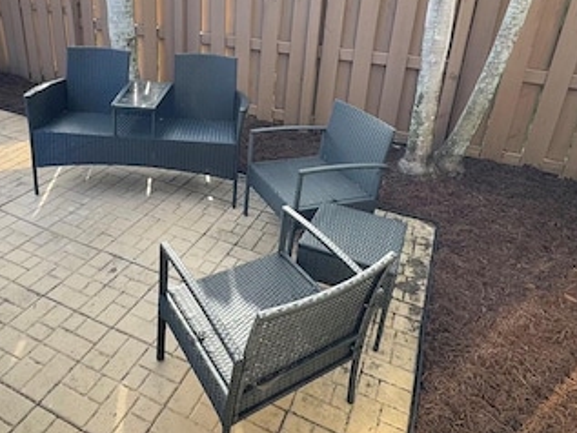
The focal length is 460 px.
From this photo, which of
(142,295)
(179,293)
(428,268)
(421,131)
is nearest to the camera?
(179,293)

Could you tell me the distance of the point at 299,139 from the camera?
4636mm

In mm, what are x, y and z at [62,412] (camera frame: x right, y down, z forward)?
(-1053, 870, 2176)

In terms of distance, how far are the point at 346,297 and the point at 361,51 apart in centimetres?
317

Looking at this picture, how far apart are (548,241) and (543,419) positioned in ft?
5.13

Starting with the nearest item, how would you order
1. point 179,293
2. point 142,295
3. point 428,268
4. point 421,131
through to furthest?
1. point 179,293
2. point 142,295
3. point 428,268
4. point 421,131

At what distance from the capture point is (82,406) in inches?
87.1

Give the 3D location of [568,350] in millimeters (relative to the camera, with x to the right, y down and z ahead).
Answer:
(1461, 661, 2832)

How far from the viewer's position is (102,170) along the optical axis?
4080 millimetres

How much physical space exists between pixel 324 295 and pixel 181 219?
2.07 meters

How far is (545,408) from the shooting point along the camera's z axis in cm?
252

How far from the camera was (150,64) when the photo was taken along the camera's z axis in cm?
511

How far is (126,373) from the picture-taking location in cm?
238

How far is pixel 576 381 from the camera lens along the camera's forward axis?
105 inches

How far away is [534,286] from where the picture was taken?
3231 millimetres

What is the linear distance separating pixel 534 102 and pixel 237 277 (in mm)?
3268

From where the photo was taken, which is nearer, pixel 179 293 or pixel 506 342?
pixel 179 293

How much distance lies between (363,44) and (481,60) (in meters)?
1.04

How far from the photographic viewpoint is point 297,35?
4419 millimetres

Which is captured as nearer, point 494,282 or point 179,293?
point 179,293

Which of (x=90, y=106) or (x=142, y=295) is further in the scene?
(x=90, y=106)

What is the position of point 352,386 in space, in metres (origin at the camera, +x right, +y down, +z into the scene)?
(0.27, 0.75, 2.36)

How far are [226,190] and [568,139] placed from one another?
2.98m
